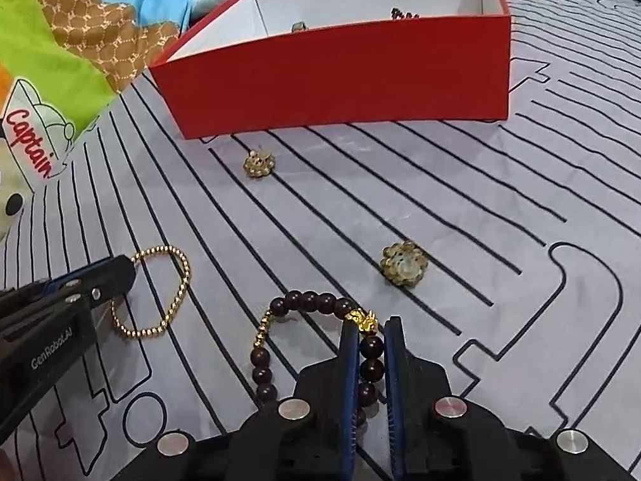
Report the point-to-point distance between the small gold flower charm near (x=404, y=260) and the box near (x=245, y=69). (Unit: centimeters) A rough figure will do.
15 cm.
gripper aperture needed for the small gold flower charm near (x=404, y=260) in centimeters? A rough figure will do.
2 cm.
I want the one farther from the camera, the small gold flower charm near (x=404, y=260) or the box.
The box.
